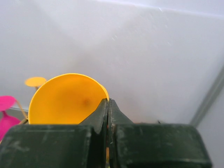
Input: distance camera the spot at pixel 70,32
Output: 0.548 m
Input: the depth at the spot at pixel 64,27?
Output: 0.542 m
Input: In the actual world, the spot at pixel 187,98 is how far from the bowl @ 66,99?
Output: 0.616 m
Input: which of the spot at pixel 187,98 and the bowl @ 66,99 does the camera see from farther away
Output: the spot at pixel 187,98
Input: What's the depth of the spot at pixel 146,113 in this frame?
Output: 0.702 m
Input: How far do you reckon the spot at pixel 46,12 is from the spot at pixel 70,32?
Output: 0.111 m
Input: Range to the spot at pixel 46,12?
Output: 0.521 m
